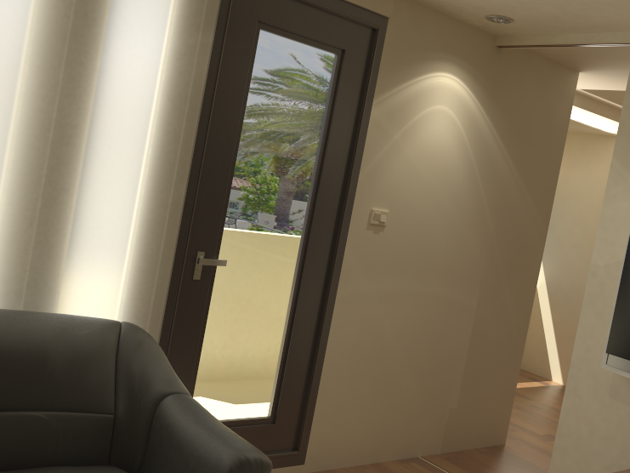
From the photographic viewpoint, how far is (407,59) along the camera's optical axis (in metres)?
4.04

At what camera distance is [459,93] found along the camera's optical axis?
4350 millimetres

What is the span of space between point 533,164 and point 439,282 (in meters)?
1.08

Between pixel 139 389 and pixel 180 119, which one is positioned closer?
pixel 139 389

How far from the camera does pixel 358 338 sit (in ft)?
13.7

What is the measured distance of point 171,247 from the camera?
131 inches

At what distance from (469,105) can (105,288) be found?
94.5 inches

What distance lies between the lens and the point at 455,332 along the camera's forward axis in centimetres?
471

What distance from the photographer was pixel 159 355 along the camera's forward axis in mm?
3049

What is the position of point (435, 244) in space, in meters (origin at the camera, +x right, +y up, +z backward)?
(0.71, -0.05, -4.45)

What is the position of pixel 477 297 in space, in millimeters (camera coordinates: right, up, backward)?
(1029, -384, -4786)

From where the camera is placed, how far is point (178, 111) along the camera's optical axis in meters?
3.23

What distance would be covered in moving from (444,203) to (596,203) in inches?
140

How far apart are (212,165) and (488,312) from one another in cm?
230

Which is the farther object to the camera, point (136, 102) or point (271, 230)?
point (271, 230)

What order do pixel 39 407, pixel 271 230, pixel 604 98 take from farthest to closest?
pixel 604 98
pixel 271 230
pixel 39 407

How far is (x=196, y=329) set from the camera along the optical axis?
3.54 meters

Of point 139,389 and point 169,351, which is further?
point 169,351

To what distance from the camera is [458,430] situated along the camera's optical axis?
491cm

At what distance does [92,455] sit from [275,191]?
4.97ft

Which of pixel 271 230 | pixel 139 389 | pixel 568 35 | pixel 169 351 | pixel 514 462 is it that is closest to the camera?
pixel 139 389

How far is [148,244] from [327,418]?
1526 millimetres

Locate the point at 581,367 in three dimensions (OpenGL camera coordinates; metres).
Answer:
(1.36, -0.66, -3.86)
